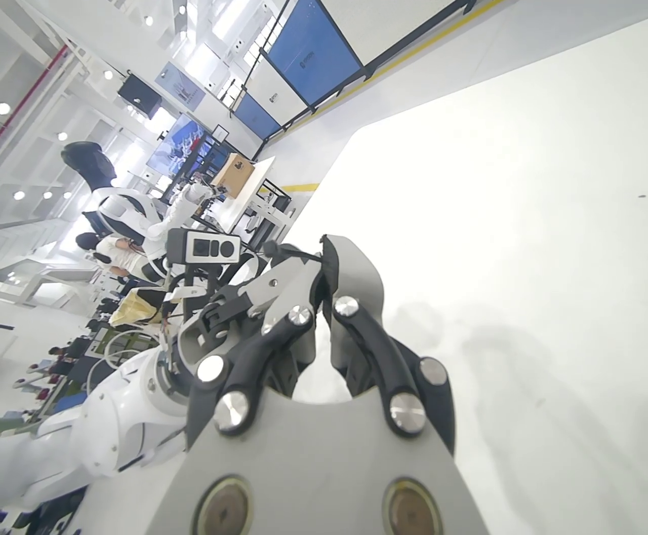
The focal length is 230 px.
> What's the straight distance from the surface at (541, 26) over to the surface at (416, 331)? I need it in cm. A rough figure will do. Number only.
202
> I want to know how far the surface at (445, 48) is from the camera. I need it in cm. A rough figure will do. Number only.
187
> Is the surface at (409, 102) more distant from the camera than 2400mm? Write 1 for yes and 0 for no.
0
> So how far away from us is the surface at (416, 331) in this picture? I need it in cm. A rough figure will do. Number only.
26
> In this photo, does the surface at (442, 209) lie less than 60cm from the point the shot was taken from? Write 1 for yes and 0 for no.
1
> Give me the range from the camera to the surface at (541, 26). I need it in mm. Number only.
1281
